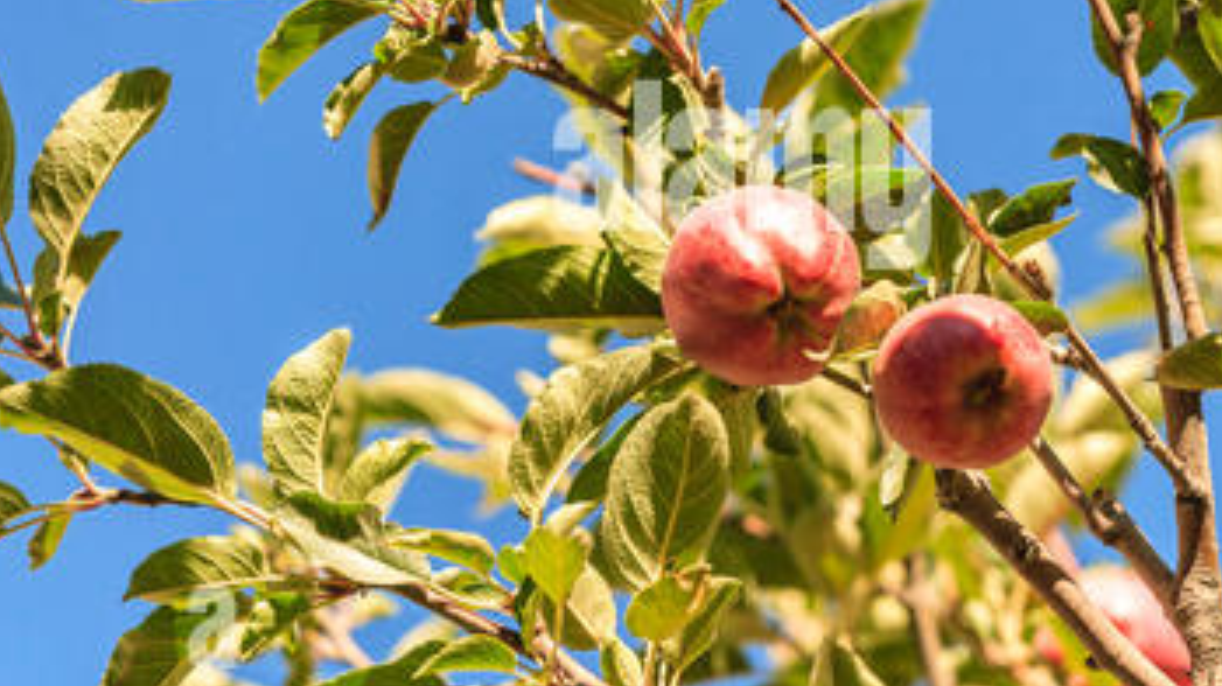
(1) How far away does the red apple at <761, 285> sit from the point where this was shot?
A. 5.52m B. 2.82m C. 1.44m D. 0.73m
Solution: D
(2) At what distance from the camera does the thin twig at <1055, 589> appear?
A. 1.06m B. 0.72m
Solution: B
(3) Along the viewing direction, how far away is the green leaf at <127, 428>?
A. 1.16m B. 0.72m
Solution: B
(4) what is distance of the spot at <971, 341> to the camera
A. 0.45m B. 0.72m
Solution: B
